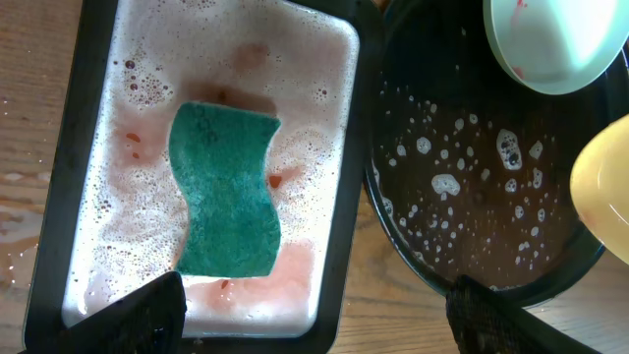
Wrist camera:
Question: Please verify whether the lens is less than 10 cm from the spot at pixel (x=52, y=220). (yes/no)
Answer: no

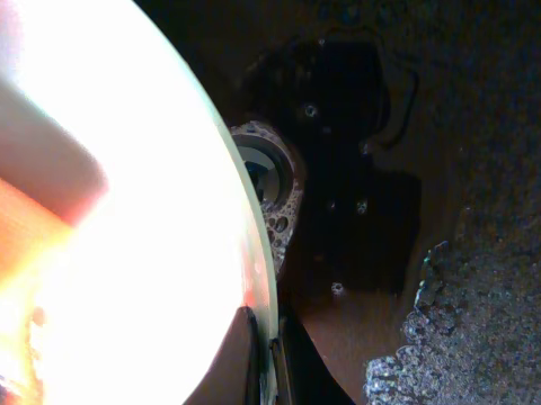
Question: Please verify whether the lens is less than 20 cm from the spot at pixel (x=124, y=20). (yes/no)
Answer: yes

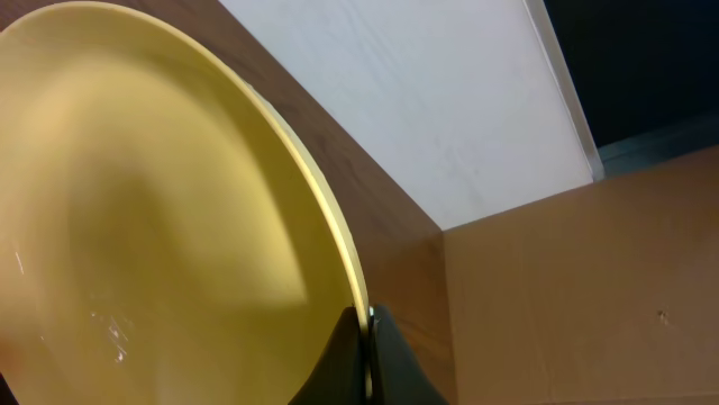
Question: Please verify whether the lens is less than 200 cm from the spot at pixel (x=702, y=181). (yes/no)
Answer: yes

